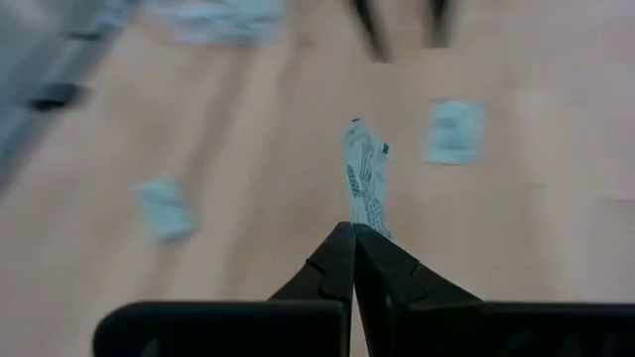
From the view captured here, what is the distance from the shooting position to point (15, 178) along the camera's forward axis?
0.271m

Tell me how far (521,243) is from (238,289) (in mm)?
178

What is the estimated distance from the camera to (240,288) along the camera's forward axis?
203 millimetres

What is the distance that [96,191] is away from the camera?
0.255 meters

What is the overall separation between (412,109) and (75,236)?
275 millimetres

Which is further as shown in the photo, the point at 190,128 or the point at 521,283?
the point at 190,128

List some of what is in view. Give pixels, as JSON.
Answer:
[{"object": "sachet", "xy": [366, 212]}]

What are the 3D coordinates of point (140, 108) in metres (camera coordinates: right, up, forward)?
(-0.167, 0.068, 0.300)

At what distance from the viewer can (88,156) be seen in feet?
0.903

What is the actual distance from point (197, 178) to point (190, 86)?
110 millimetres

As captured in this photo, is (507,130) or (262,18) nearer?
(507,130)

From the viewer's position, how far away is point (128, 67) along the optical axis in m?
0.335

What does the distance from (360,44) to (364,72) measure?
41 millimetres

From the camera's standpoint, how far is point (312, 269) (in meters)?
0.072

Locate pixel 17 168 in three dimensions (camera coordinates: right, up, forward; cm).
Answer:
(-26.3, 1.1, 27.8)

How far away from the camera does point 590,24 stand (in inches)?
11.40

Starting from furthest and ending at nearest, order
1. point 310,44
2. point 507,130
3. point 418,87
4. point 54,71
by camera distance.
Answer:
point 54,71
point 310,44
point 418,87
point 507,130

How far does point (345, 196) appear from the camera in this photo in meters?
0.227
